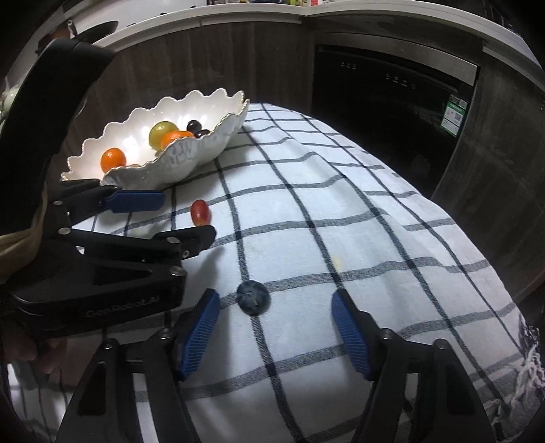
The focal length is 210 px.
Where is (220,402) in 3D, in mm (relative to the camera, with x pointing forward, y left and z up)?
(90, 31, -96)

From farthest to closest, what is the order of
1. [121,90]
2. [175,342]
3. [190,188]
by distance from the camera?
[121,90] → [190,188] → [175,342]

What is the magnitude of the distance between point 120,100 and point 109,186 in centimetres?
66.3

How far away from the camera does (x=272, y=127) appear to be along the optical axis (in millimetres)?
298

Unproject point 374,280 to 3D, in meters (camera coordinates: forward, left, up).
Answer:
(0.137, -0.072, -0.032)

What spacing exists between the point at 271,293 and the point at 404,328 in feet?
0.31

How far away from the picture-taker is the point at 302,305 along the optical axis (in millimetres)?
130

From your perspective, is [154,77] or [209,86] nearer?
[154,77]

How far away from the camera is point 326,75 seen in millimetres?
557

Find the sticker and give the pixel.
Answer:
[454,117]

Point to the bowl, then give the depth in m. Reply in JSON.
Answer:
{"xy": [190, 153], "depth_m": 0.175}

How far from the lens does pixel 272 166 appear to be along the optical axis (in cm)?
23.2

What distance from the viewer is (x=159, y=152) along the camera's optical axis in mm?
267

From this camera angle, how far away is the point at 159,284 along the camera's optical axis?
7.6cm

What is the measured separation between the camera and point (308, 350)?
4.37 inches

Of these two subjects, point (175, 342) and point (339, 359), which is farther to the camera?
point (339, 359)

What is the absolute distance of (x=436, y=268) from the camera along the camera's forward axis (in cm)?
12.0

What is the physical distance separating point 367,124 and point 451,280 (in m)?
0.56

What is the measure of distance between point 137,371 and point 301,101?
915mm
